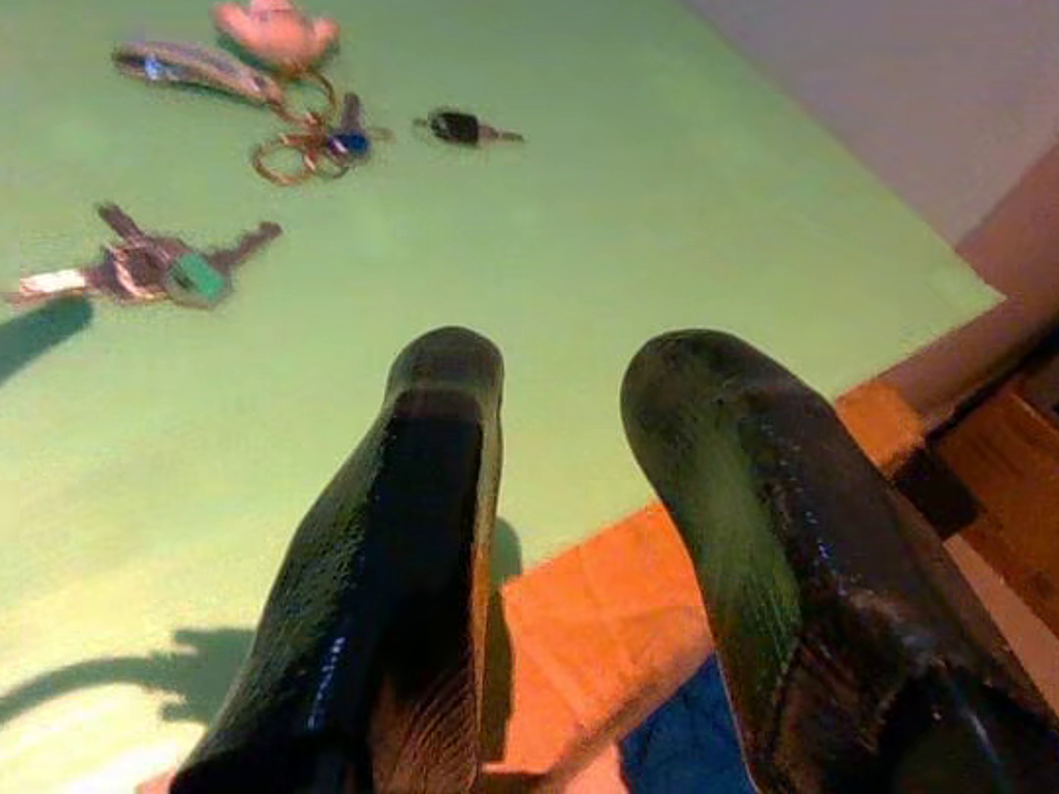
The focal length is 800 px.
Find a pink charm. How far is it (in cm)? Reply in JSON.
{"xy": [271, 28], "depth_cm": 32.3}
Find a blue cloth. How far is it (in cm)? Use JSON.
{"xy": [685, 749], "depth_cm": 69.5}
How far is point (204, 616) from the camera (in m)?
0.203
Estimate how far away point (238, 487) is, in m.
0.225
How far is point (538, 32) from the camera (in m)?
0.405
